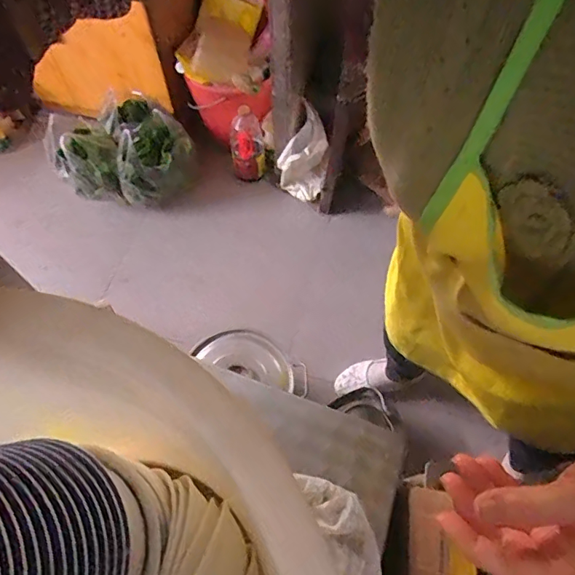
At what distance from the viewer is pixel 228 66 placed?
62.17 inches

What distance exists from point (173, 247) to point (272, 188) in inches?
15.67

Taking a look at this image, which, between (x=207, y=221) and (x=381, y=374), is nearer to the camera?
(x=381, y=374)

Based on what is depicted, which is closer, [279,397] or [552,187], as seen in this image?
[552,187]

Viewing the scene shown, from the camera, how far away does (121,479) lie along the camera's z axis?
14.20 inches

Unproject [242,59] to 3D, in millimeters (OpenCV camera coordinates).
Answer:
(-149, -758, 1602)

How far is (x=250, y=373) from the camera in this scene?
1.131 m

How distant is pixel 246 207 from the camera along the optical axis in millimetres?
1669

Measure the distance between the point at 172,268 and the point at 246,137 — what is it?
49.5cm

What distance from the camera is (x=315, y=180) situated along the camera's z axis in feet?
5.119

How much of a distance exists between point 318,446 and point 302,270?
1.170m

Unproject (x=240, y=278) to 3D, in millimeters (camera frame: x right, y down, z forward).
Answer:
(-162, -31, 1655)

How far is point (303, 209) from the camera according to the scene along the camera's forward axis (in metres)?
1.660

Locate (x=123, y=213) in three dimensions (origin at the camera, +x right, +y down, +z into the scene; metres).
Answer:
(-0.557, -0.250, 1.634)

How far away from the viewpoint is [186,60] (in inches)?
57.40

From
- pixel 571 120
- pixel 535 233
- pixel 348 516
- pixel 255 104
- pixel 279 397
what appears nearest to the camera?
pixel 571 120

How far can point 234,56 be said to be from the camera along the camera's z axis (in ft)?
5.161

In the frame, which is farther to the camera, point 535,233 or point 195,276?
point 195,276

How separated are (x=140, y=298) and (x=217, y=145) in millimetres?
576

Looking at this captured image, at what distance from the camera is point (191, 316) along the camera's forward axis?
161.6 cm

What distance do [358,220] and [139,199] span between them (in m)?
0.733

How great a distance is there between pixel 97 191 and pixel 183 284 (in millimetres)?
412

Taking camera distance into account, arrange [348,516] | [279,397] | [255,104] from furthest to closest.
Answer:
1. [255,104]
2. [279,397]
3. [348,516]
